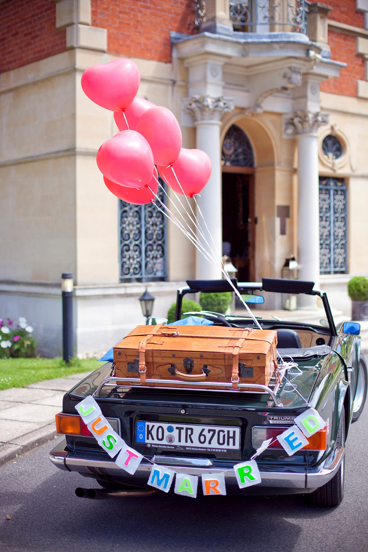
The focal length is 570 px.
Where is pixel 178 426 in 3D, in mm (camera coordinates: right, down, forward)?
(-31, 889, 3381)

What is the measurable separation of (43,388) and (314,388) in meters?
4.57

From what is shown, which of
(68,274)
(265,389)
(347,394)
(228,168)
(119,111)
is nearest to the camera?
(265,389)

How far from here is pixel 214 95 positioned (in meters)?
10.6

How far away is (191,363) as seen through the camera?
338cm

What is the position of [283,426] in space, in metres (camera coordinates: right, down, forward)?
(0.56, 0.85, 3.24)

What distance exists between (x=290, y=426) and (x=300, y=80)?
926cm

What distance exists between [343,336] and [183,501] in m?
2.05

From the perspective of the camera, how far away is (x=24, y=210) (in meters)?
10.7

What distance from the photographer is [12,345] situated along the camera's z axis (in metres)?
9.75

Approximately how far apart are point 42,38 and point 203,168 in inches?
246

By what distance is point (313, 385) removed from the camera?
11.8 ft

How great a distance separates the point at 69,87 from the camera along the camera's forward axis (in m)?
9.71

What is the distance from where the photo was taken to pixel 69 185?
31.9ft

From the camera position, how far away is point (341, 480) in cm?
387

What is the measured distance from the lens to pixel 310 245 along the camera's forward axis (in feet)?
40.1

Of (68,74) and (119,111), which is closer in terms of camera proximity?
(119,111)

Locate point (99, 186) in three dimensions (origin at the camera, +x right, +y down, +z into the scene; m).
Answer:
(-1.46, -1.53, 9.84)

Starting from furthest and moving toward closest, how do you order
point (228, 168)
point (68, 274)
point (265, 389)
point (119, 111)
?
point (228, 168) → point (68, 274) → point (119, 111) → point (265, 389)

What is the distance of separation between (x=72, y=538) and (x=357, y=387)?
132 inches

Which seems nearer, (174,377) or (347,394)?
(174,377)

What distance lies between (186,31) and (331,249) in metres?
6.06

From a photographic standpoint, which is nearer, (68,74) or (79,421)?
(79,421)
